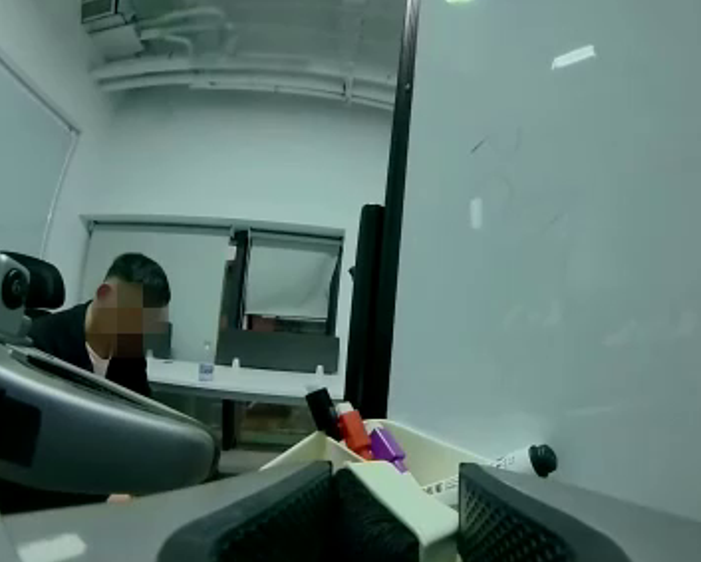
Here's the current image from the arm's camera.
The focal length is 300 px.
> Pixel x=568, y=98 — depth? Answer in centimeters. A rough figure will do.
13 cm.
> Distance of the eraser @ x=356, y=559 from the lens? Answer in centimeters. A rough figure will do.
8 cm.
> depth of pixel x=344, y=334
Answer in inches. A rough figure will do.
83 in.
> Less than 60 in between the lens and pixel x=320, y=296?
Nope.
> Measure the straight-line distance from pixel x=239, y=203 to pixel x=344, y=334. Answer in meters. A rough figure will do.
1.23 m.
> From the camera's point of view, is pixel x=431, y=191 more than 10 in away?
Nope.
